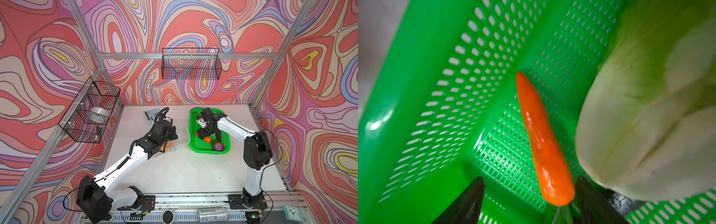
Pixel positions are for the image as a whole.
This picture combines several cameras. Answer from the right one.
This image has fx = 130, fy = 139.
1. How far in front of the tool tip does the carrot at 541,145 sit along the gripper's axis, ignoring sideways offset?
4.0 cm
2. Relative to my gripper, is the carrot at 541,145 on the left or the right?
Right
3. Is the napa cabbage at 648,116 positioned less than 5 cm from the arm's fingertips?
No
